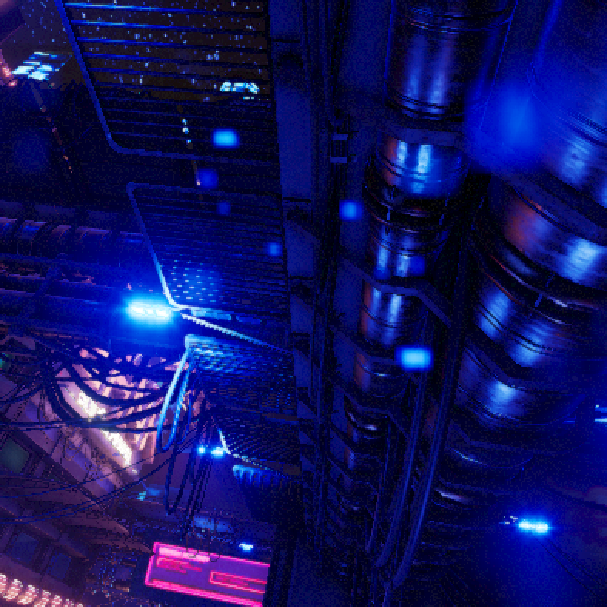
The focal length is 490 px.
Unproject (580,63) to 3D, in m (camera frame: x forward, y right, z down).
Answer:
(2.70, 1.62, -1.41)

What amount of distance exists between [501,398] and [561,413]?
723 mm

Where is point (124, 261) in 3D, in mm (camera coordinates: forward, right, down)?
(15997, -5821, -1477)

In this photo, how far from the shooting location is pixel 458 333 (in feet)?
15.8

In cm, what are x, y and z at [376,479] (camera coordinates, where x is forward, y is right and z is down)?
(1057, 148, 345)

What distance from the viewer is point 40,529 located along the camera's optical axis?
94.0 feet

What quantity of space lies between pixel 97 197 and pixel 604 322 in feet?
53.3

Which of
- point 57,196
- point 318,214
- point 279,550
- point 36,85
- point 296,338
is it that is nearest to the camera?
point 318,214

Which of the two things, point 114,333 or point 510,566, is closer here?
point 114,333

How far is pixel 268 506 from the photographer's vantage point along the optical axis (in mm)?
19080

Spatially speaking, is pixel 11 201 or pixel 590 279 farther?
pixel 11 201

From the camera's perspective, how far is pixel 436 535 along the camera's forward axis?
990 cm

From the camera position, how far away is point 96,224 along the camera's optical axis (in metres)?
17.2

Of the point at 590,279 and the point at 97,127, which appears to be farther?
the point at 97,127

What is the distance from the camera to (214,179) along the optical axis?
15164 mm

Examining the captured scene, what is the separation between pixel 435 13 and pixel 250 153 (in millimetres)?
11629

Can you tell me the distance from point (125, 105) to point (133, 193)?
832 centimetres

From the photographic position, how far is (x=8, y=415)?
23.8 m

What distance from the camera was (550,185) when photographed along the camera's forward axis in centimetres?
318

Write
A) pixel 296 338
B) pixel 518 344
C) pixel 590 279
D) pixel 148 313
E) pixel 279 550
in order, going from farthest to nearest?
pixel 279 550 → pixel 148 313 → pixel 296 338 → pixel 518 344 → pixel 590 279

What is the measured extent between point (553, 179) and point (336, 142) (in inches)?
96.4

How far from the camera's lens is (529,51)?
13.1ft

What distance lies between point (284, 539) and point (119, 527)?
1175 centimetres
